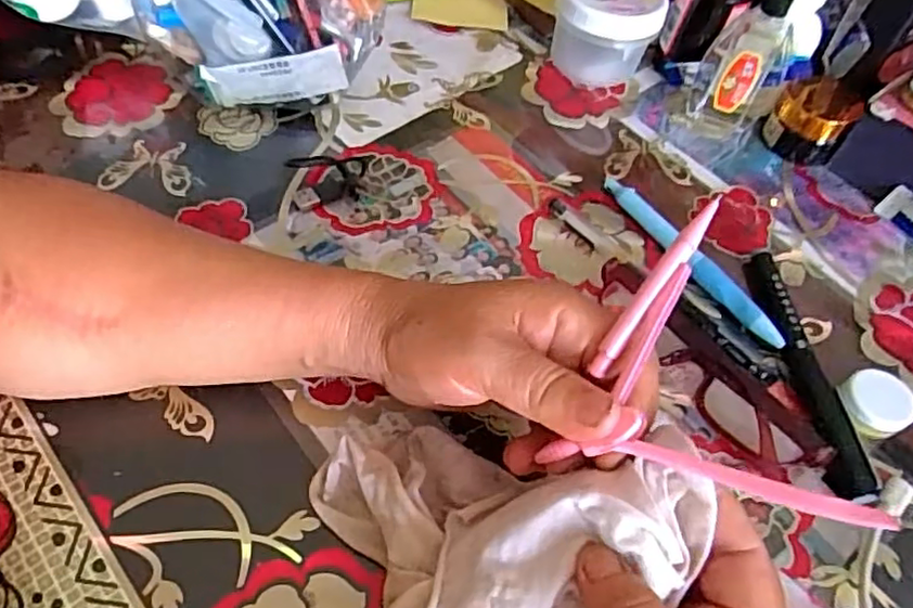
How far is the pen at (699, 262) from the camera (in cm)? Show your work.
Opposite edges: (605, 180), (783, 348)
Physical span across the view: about 13.3 cm
Span in pixels = sqrt((783 - 605)^2 + (348 - 180)^2) = 245 px
Focal length: about 690 px
Distance = focal length * physical span / span in pixels = 690 * 13.3 / 245 = 37.5 cm
